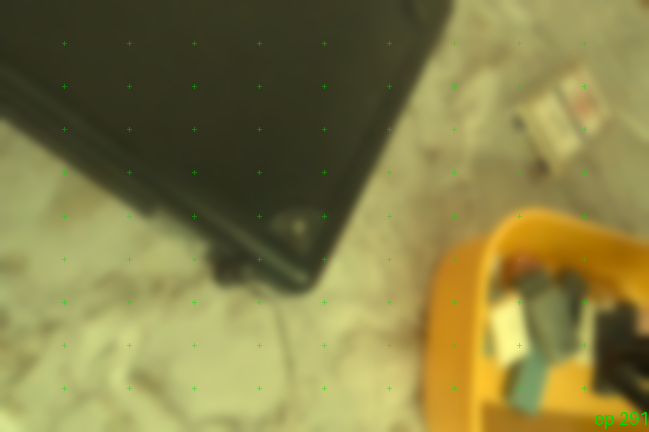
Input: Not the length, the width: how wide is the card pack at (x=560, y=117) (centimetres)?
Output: 5.9 cm
